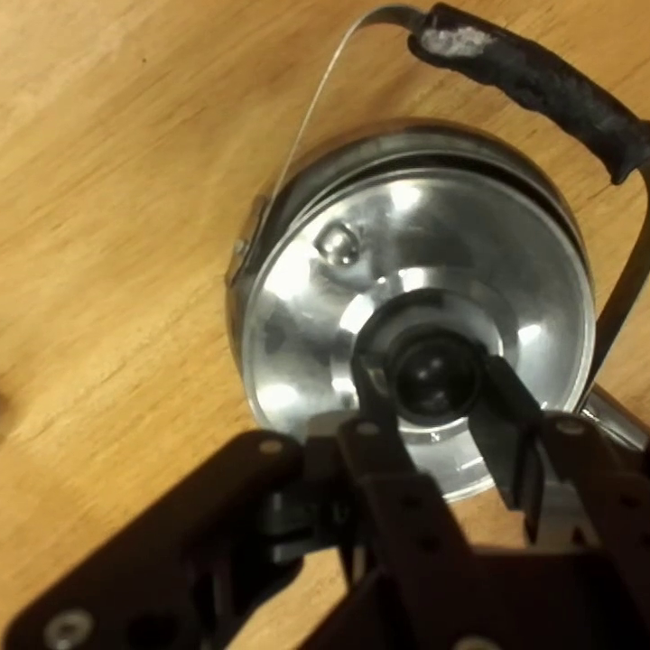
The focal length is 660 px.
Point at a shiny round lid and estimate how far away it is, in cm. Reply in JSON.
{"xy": [427, 249], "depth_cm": 16.8}
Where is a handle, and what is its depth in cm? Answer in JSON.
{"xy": [459, 43], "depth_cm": 17.4}
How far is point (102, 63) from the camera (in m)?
0.229
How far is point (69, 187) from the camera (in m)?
0.239
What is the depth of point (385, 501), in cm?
9.6
